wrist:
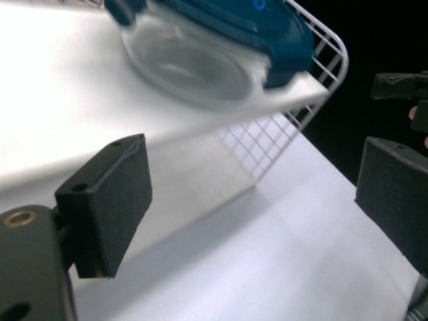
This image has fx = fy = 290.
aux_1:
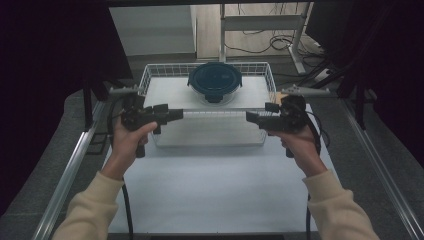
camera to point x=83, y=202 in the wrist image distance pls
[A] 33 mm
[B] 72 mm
B
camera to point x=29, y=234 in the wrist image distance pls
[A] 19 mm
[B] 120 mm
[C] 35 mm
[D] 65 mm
D
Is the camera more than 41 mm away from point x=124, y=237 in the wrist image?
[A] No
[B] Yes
B
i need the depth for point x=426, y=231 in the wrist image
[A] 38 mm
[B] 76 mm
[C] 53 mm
B
